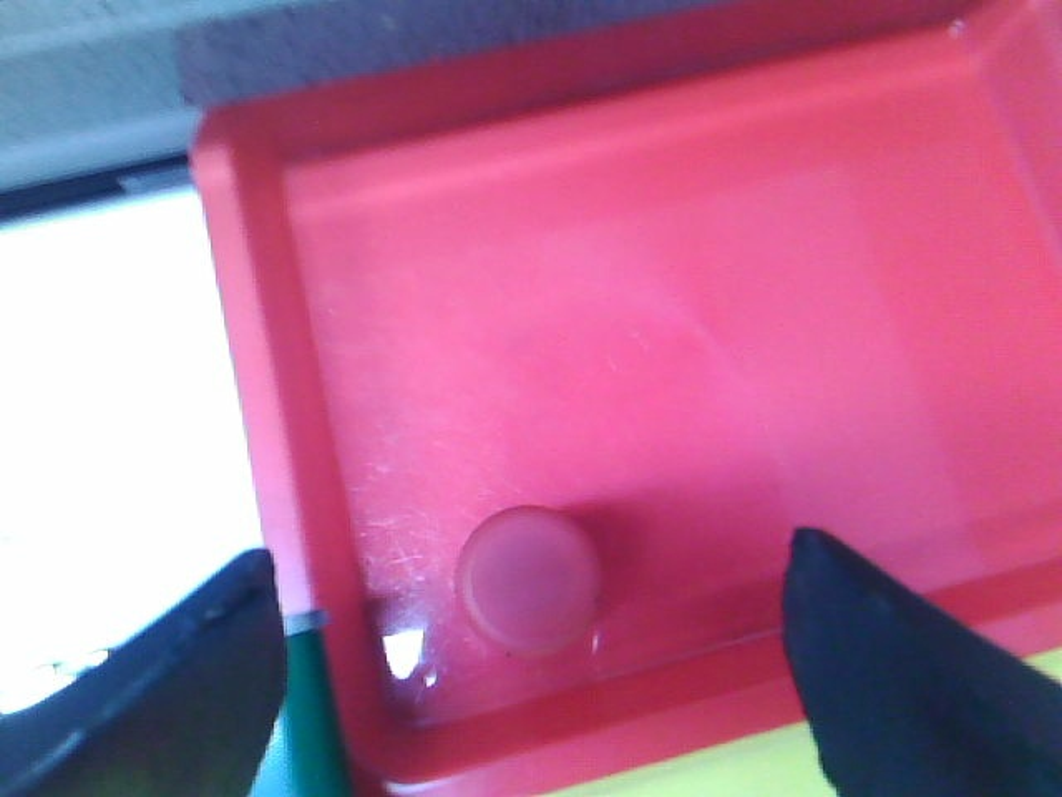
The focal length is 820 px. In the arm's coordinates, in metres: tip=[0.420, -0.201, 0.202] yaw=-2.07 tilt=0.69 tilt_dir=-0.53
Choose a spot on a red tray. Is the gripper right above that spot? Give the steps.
Red tray: at (714, 311)
Where the gripper would land: (535, 630)
Gap right in the image ≈ 0.073 m
Gap up in the image ≈ 0.119 m
Image right, in the arm's axes = (cos(yaw), sin(yaw)) = (cos(-2.07), sin(-2.07)) = (-0.479, -0.878)
Image up, in the arm's axes = (-sin(yaw), cos(yaw)) = (0.878, -0.479)
Move = gap right * image right + gap up * image up = 0.073 * (-0.479, -0.878) + 0.119 * (0.878, -0.479) = (0.070, -0.121) m
New position = tip + move = (0.420, -0.201) + (0.070, -0.121) = (0.490, -0.322) m
Distance to move = sqrt(0.070^2 + (-0.121)^2) = 0.140 m
Lined up (within 0.02 m)? 0.140 >= 0.02, so no
